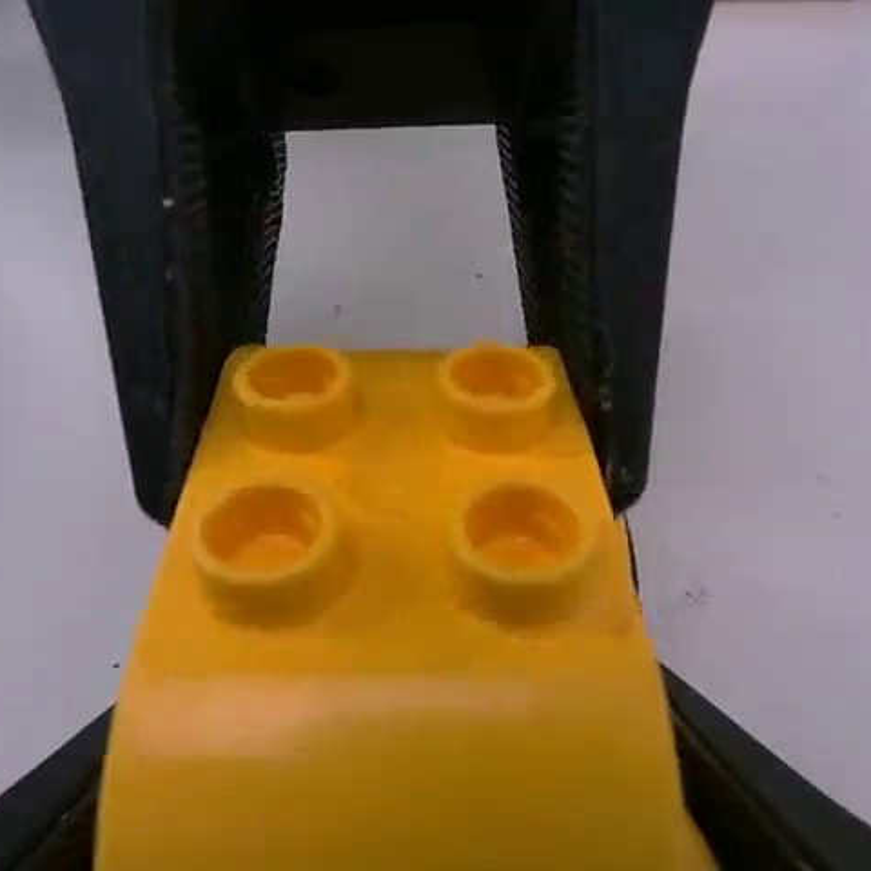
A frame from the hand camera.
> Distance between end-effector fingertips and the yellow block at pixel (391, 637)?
~4.2 cm.
